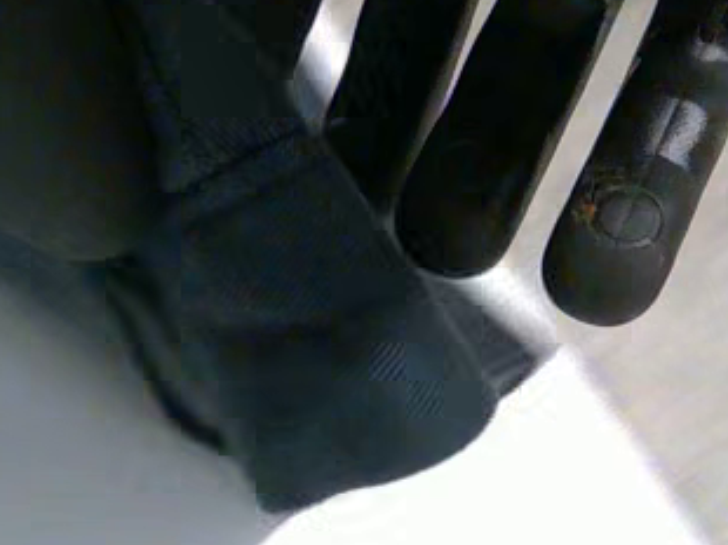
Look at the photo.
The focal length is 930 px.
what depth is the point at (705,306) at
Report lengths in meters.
0.573
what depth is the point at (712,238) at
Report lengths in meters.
0.567
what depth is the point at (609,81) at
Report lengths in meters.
0.581
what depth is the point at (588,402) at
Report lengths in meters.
0.581
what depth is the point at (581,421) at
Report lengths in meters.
0.549
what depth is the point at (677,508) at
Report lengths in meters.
0.592
